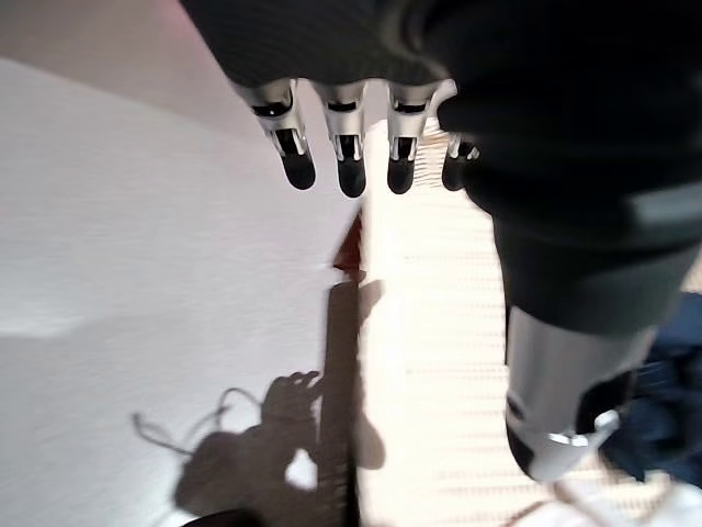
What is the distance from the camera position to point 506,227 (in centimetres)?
6.4

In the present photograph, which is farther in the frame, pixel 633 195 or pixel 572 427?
pixel 572 427

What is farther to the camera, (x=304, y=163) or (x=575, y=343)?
(x=304, y=163)

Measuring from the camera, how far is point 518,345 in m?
0.078

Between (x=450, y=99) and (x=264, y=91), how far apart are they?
5.9cm

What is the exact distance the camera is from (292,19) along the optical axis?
63 millimetres

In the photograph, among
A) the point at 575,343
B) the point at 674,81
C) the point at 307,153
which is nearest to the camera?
the point at 674,81

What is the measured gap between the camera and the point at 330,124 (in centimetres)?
14.8

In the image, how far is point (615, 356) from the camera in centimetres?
6.6

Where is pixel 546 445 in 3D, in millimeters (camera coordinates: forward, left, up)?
(87, -47, -41)

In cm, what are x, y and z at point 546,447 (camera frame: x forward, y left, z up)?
(8.7, -4.8, -4.1)

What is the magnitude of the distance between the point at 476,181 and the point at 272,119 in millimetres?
94

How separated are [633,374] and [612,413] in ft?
0.036

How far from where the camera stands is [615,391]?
72 mm

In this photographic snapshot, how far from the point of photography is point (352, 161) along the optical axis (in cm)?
16.9

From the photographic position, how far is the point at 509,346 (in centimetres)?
8.2

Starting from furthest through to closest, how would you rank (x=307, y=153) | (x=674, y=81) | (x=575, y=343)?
(x=307, y=153) > (x=575, y=343) > (x=674, y=81)

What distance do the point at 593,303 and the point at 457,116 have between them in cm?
4.0

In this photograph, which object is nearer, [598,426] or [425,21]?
[425,21]

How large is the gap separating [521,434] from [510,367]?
0.066ft

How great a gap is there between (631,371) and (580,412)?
0.014 m

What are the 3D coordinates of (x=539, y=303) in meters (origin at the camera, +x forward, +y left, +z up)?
(0.067, -0.035, -0.004)

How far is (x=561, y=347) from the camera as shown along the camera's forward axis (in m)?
0.070
